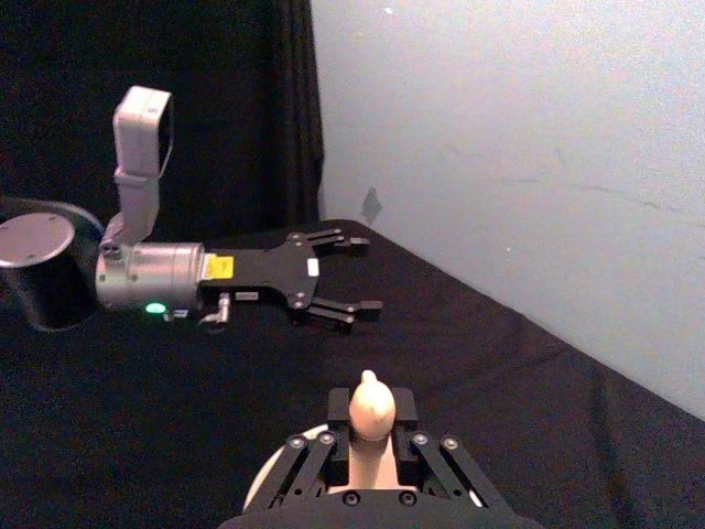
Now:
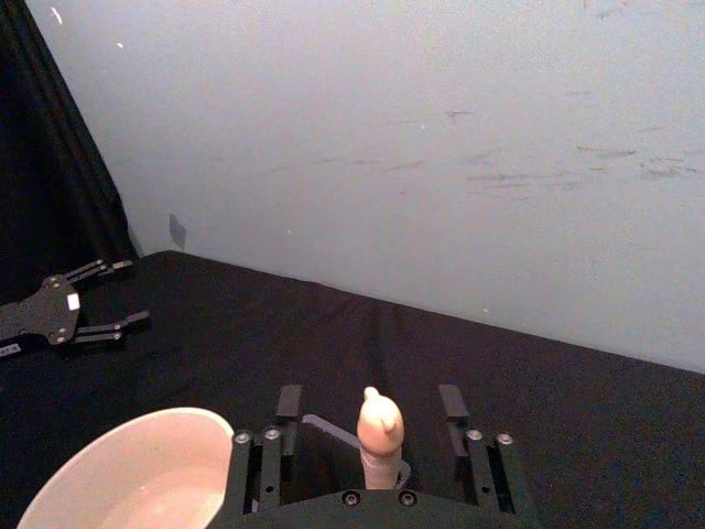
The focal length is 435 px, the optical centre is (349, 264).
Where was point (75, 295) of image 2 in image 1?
[315, 261]
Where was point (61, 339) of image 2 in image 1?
[298, 304]
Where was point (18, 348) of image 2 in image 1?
[256, 297]
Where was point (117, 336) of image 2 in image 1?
[349, 320]
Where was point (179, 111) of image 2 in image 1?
[427, 90]
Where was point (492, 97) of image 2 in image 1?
out of view
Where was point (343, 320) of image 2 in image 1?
[555, 372]
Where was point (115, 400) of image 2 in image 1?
[301, 367]
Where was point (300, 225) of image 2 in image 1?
[526, 247]
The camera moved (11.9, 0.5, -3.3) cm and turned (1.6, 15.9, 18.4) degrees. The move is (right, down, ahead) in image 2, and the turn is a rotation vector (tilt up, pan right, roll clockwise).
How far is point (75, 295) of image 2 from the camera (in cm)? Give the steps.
Same point in image 1: (315, 261)
Lens distortion: small
Corrected for the turn = (315, 261) rotated by (-1.6, -15.9, -18.4) degrees = (193, 305)
Disparity in x = 193 - 75 = 118 px
Pixels from centre = 193 - 349 = -156 px
Depth = (focal length * move right - pixels from centre * move ahead) / disparity = (435 * 11.9 - (-156) * (-3.3)) / 118 = (5176.5 - 514.8) / 118 = 4661.7 / 118 = 39.5 cm
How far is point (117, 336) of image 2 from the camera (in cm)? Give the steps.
Same point in image 1: (349, 320)
Lens distortion: small
Corrected for the turn = (349, 320) rotated by (-1.6, -15.9, -18.4) degrees = (248, 351)
Disparity in x = 248 - 117 = 131 px
Pixels from centre = 248 - 349 = -101 px
Depth = (focal length * move right - pixels from centre * move ahead) / disparity = (435 * 11.9 - (-101) * (-3.3)) / 131 = (5176.5 - 333.3) / 131 = 4843.2 / 131 = 37.0 cm
